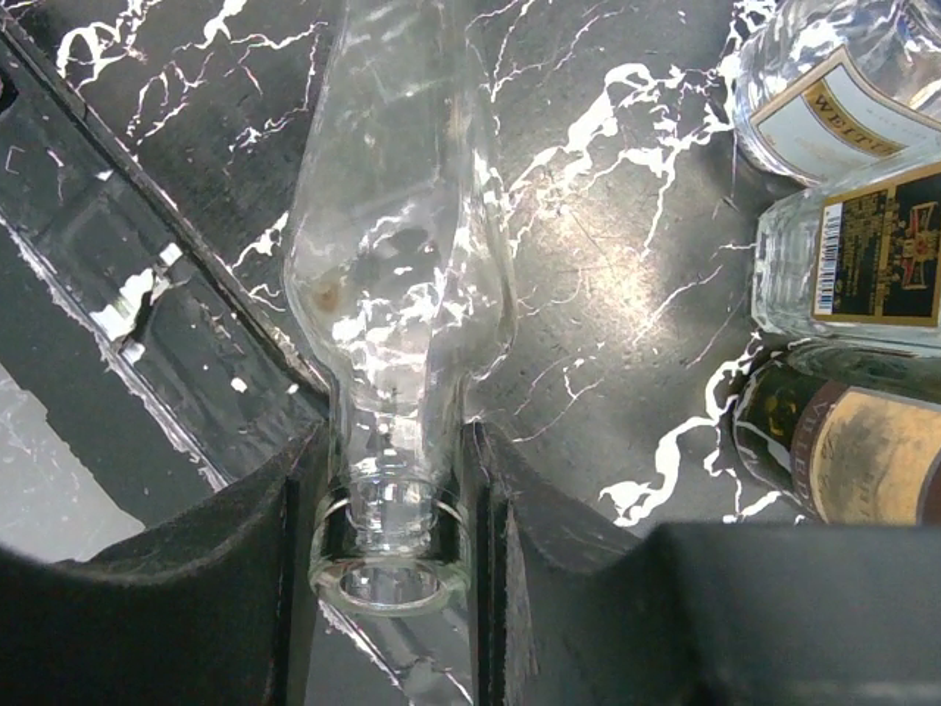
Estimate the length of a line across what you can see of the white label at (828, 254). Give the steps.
Actual span ≈ 4.0 cm
Endpoints: (823, 314), (834, 203)
Span in pixels = √((834 - 823)² + (314 - 203)²) = 112 px
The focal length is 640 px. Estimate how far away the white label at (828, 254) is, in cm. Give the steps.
Depth = focal length · actual span / span in pixels = 640 · 4.0 / 112 = 22.9 cm
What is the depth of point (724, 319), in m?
0.302
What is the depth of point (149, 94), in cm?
31.9
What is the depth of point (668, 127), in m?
0.297
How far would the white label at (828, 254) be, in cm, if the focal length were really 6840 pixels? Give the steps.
Depth = focal length · actual span / span in pixels = 6840 · 4.0 / 112 = 244.3 cm
